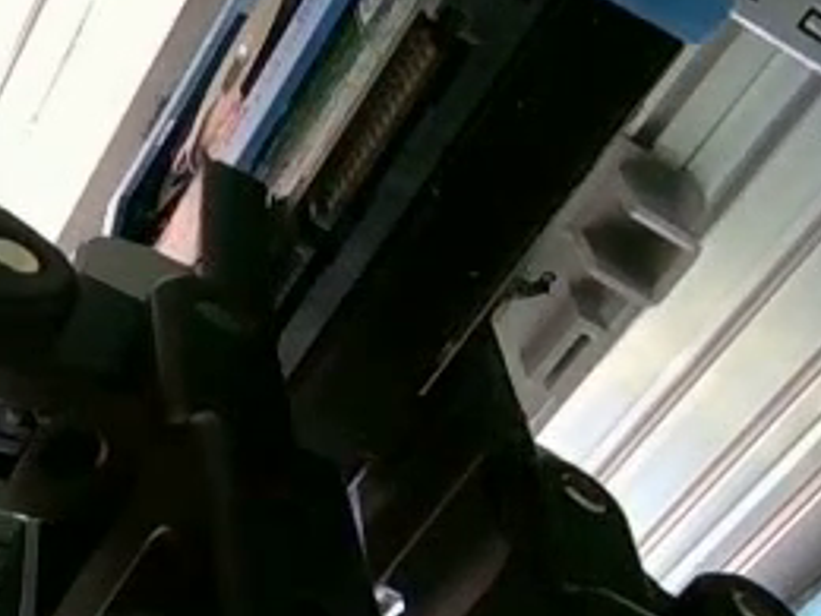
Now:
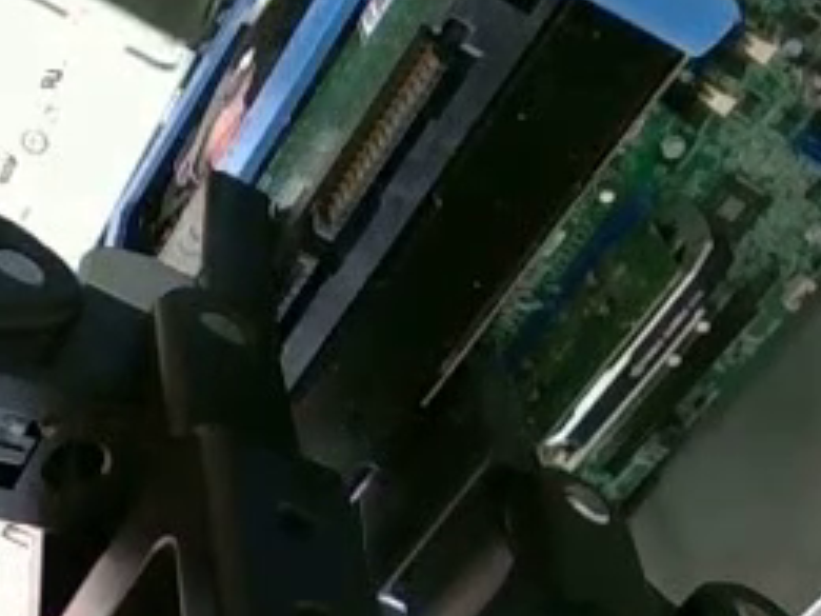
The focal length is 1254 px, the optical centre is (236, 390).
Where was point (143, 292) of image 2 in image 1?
moved
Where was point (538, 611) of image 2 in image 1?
on the gripper
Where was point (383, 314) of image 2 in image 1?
moved
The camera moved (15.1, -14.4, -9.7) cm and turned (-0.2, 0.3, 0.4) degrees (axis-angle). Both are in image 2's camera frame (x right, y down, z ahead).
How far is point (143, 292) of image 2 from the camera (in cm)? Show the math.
Same point in image 1: it moved, so can't triangulate
Depth ~ 12.5 cm
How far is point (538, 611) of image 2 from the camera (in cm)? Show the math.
Same point in image 1: it moves with the camera, so can't triangulate
Depth ~ 10.8 cm
